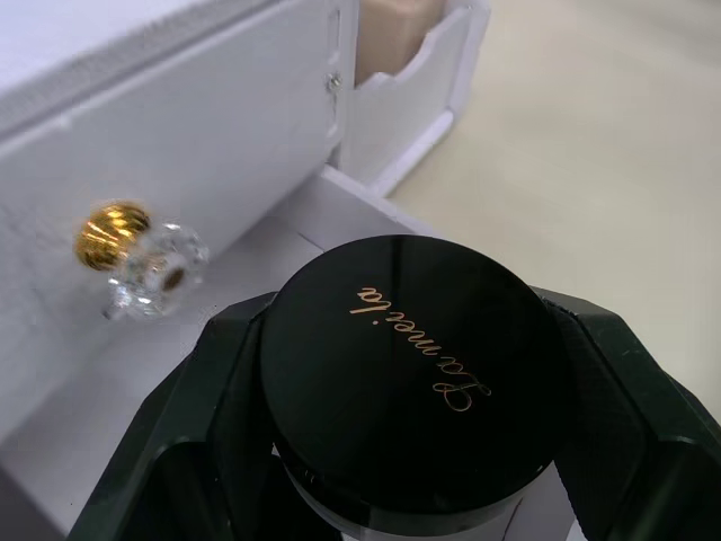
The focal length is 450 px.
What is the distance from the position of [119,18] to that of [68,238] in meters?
0.040

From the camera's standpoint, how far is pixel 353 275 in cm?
8.2

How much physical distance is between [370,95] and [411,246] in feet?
0.311

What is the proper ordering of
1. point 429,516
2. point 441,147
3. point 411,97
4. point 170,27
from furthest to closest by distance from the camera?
point 441,147
point 411,97
point 170,27
point 429,516

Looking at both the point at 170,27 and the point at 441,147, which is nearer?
the point at 170,27

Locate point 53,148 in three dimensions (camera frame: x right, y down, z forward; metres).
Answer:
(-0.049, -0.019, 0.070)

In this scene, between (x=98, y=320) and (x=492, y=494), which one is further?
(x=98, y=320)

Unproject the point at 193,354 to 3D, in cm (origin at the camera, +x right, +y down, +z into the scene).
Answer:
(-2.6, 1.3, 6.8)

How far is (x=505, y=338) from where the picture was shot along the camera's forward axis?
7.3 cm

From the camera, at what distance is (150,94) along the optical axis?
0.078 meters

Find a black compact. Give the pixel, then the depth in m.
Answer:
(410, 378), 0.069 m

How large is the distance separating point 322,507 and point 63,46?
0.275 feet

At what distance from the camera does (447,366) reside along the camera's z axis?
7.0 cm

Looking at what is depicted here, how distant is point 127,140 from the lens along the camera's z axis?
7.9 cm

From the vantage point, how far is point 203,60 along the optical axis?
8.3 cm

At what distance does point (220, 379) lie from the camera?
0.206ft

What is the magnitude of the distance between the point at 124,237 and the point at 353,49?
79mm

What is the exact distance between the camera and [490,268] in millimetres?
83
